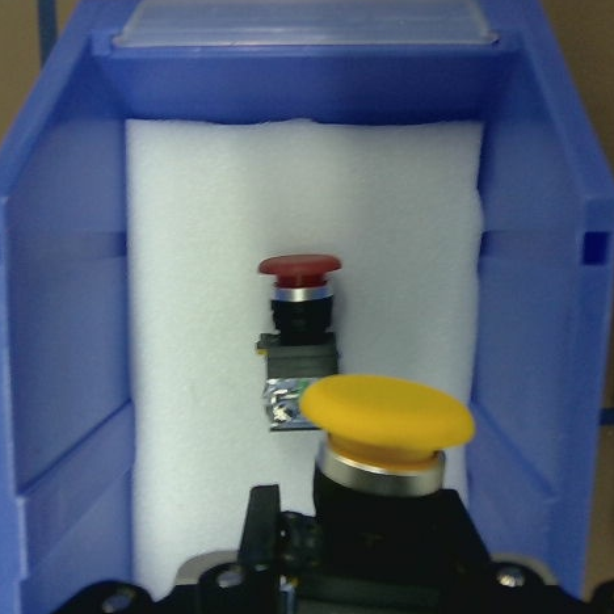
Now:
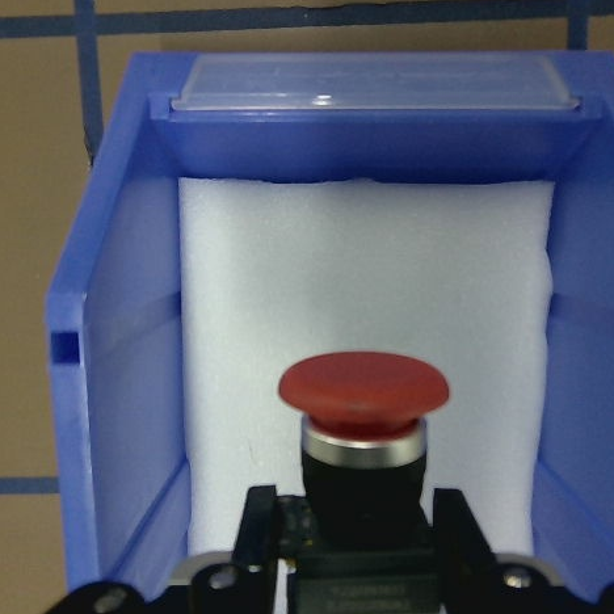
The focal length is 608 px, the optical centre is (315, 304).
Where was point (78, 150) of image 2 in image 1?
hidden
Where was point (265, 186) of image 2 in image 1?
[208, 128]
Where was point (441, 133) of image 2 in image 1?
[369, 70]
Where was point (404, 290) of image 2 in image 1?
[343, 230]
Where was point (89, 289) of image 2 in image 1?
[12, 193]
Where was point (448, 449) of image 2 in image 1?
hidden
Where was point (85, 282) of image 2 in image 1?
[9, 187]
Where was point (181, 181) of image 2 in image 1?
[127, 123]
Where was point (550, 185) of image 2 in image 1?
[480, 125]
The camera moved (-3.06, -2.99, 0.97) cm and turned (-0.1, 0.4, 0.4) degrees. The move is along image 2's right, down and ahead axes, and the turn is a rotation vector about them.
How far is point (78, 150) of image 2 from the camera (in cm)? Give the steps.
Match in image 1: hidden, so can't triangulate
Depth by eye ≈ 30.6 cm
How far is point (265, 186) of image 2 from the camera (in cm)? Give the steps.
Match in image 1: (208, 128)
Lens distortion: small
Without the rotation = (208, 128) rotated by (0.1, -0.4, -0.4) degrees = (202, 127)
Disparity in x = 202 − 265 = -63 px
Pixels from centre = 202 − 315 = -113 px
Depth = (focal length × move right − pixels from centre × move ahead) ÷ disparity = (608 × (-3.06) − (-113) × 0.97) ÷ (-63) = (-1860.48 − (-109.61)) ÷ (-63) = -1750.87 ÷ (-63) = 27.8 cm
